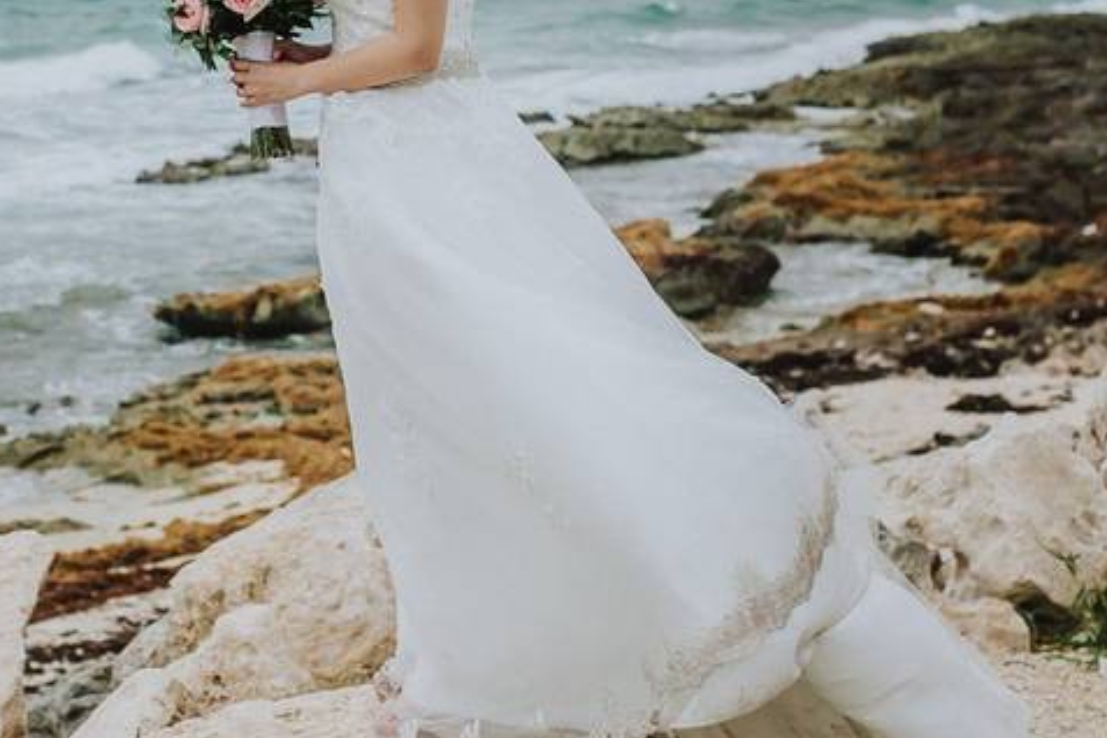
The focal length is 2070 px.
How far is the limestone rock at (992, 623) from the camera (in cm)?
626.2
